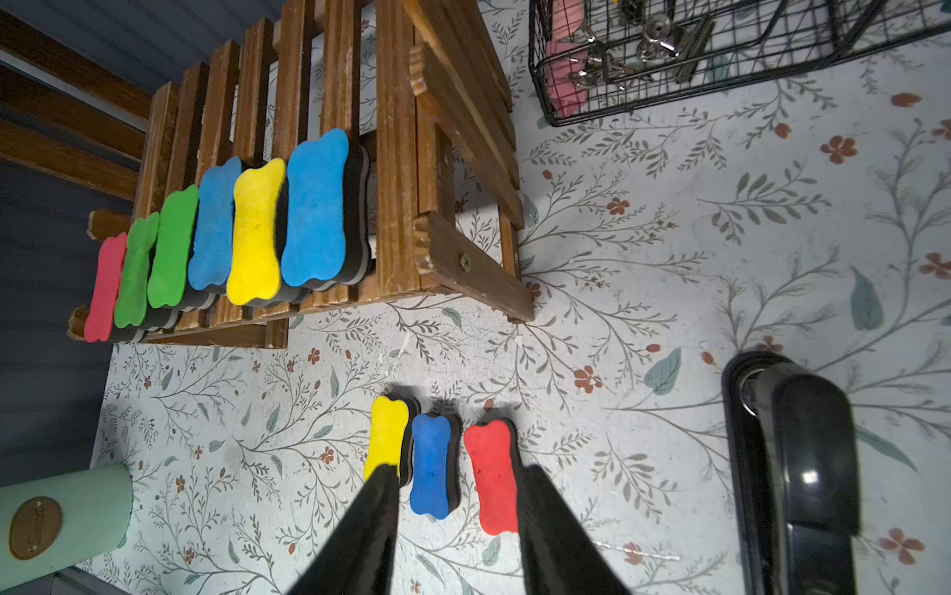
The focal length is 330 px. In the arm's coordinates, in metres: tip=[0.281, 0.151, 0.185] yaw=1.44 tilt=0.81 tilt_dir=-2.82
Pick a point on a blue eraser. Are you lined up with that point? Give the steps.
Blue eraser: pixel (209, 267)
Spot straight below the gripper: (562, 419)
Offset right in the picture ≈ -0.159 m
Offset up in the picture ≈ 0.083 m
Picture right, in the arm's axes = (cos(yaw), sin(yaw)) = (cos(1.44), sin(1.44)) = (0.130, 0.991)
Picture up, in the arm's axes = (-sin(yaw), cos(yaw)) = (-0.991, 0.130)
Move = offset right × picture right + offset up × picture up = -0.159 × (0.130, 0.991) + 0.083 × (-0.991, 0.130) = (-0.103, -0.147) m
New position = tip + move = (0.281, 0.151) + (-0.103, -0.147) = (0.178, 0.004) m
Distance to move = √((-0.103)² + (-0.147)²) = 0.179 m
Lined up (within 0.02 m)? 0.179 ≥ 0.02, so no
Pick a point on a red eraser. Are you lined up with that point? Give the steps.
Red eraser: pixel (490, 441)
Spot straight below the gripper: (562, 419)
Offset right in the picture ≈ -0.051 m
Offset up in the picture ≈ -0.015 m
Picture right, in the arm's axes = (cos(yaw), sin(yaw)) = (cos(1.44), sin(1.44)) = (0.130, 0.991)
Picture up, in the arm's axes = (-sin(yaw), cos(yaw)) = (-0.991, 0.130)
Move = offset right × picture right + offset up × picture up = -0.051 × (0.130, 0.991) + (-0.015) × (-0.991, 0.130) = (0.008, -0.052) m
New position = tip + move = (0.281, 0.151) + (0.008, -0.052) = (0.289, 0.099) m
Distance to move = √(0.008² + (-0.052)²) = 0.053 m
Lined up (within 0.02 m)? 0.053 ≥ 0.02, so no
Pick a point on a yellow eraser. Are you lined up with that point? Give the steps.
Yellow eraser: pixel (255, 267)
Spot straight below the gripper: (562, 419)
Offset right in the picture ≈ -0.117 m
Offset up in the picture ≈ 0.077 m
Picture right, in the arm's axes = (cos(yaw), sin(yaw)) = (cos(1.44), sin(1.44)) = (0.130, 0.991)
Picture up, in the arm's axes = (-sin(yaw), cos(yaw)) = (-0.991, 0.130)
Move = offset right × picture right + offset up × picture up = -0.117 × (0.130, 0.991) + 0.077 × (-0.991, 0.130) = (-0.092, -0.106) m
New position = tip + move = (0.281, 0.151) + (-0.092, -0.106) = (0.189, 0.045) m
Distance to move = √((-0.092)² + (-0.106)²) = 0.140 m
Lined up (within 0.02 m)? 0.140 ≥ 0.02, so no
